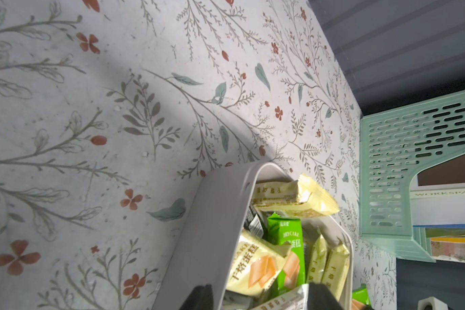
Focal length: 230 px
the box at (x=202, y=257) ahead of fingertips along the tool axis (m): 0.041
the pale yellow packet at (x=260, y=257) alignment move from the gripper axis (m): 0.003 right / 0.050 down
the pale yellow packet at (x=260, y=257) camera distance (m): 0.176
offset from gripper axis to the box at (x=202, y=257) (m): 0.034 left / 0.024 down
